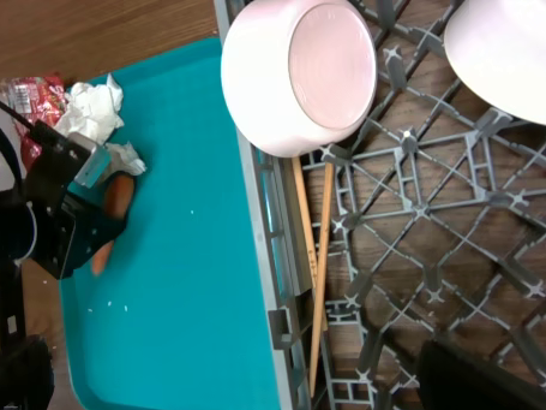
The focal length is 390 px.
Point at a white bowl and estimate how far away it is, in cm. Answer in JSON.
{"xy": [299, 66], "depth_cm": 24.2}
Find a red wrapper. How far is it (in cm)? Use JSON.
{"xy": [35, 94], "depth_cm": 46.9}
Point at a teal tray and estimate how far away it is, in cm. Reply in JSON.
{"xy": [171, 361], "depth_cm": 44.5}
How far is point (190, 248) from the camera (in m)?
0.426
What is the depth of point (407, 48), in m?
0.325
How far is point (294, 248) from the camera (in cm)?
32.5
